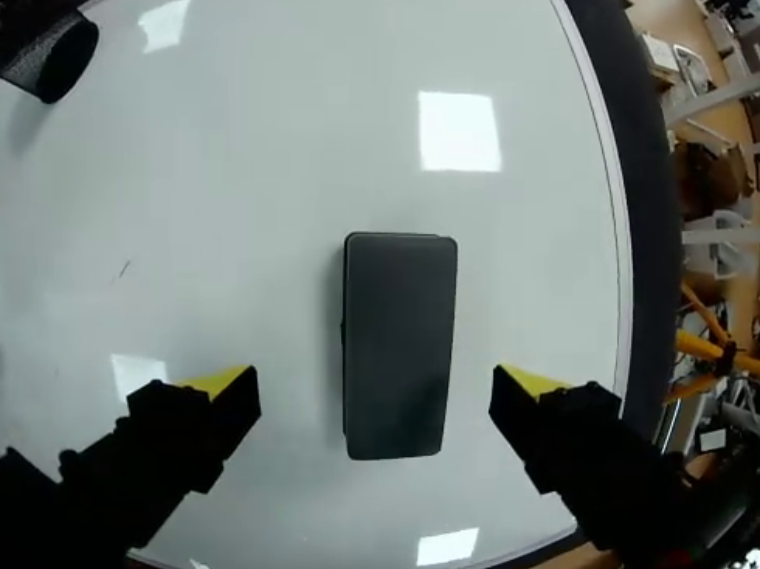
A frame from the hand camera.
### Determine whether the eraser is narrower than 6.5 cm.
Yep.

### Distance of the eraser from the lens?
Somewhere near 13.4 cm.

